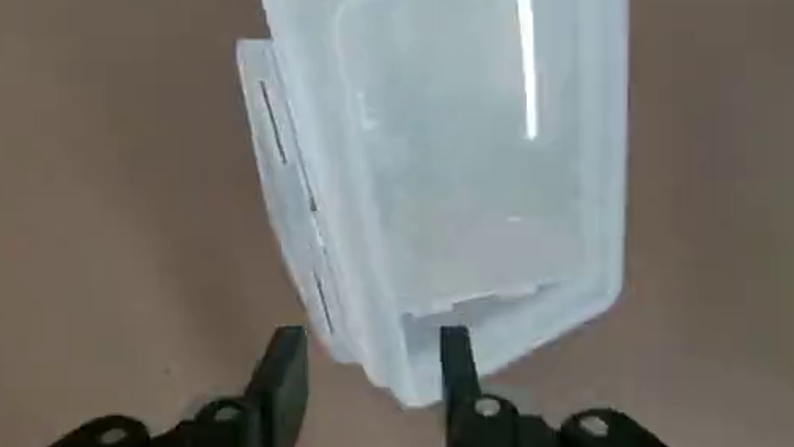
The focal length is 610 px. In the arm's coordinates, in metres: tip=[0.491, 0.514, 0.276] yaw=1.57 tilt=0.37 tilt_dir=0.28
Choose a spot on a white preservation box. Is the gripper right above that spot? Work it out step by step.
White preservation box: at (436, 84)
Spot straight below the gripper: (359, 124)
Offset right in the image ≈ 0.036 m
Offset up in the image ≈ 0.015 m
Image right, in the arm's axes = (cos(yaw), sin(yaw)) = (cos(1.57), sin(1.57)) = (0.001, 1.000)
Image up, in the arm's axes = (-sin(yaw), cos(yaw)) = (-1.000, 0.001)
Move = offset right · image right + offset up · image up = 0.036 · (0.001, 1.000) + 0.015 · (-1.000, 0.001) = (-0.015, 0.036) m
Goal = tip + move = (0.491, 0.514) + (-0.015, 0.036) = (0.476, 0.550) m
Distance to move = √((-0.015)² + 0.036²) = 0.039 m
Lined up (within 0.02 m)? 0.039 ≥ 0.02, so no
